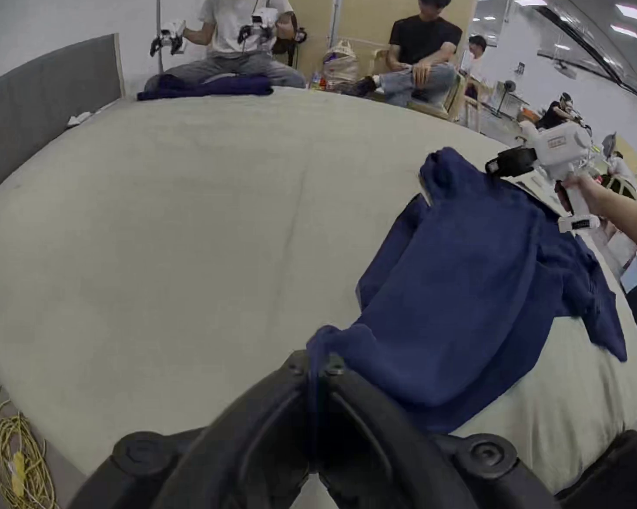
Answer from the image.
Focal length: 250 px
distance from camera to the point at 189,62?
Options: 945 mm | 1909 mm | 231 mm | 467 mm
945 mm
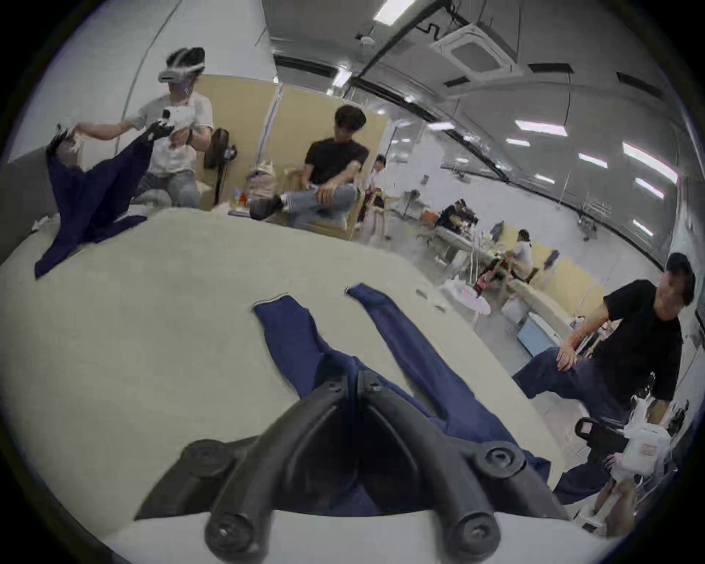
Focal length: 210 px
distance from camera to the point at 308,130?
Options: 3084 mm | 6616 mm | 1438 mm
1438 mm
